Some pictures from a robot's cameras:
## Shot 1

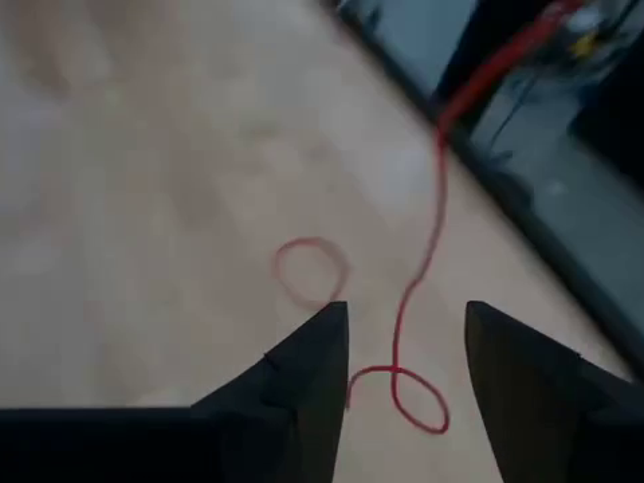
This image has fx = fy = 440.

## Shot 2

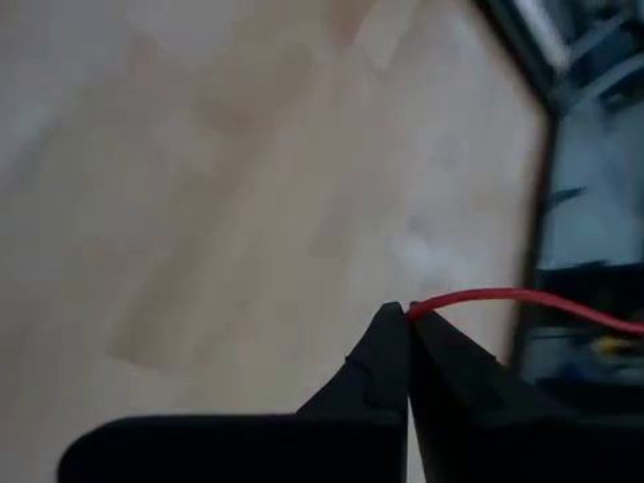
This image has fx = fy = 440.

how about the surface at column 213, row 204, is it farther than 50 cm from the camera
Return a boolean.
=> False
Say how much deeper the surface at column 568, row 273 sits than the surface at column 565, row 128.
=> ~33.1 cm
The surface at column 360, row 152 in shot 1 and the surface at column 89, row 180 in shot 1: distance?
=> ~25.1 cm
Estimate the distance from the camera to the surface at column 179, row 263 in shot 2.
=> ~27.4 cm
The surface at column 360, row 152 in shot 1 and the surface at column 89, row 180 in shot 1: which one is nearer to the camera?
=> The surface at column 89, row 180 in shot 1
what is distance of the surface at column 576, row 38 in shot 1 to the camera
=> ~214.7 cm
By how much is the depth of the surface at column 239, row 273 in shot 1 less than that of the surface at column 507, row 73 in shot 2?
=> 23.0 cm
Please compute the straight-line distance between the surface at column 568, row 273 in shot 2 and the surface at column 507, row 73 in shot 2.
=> ~60.7 cm
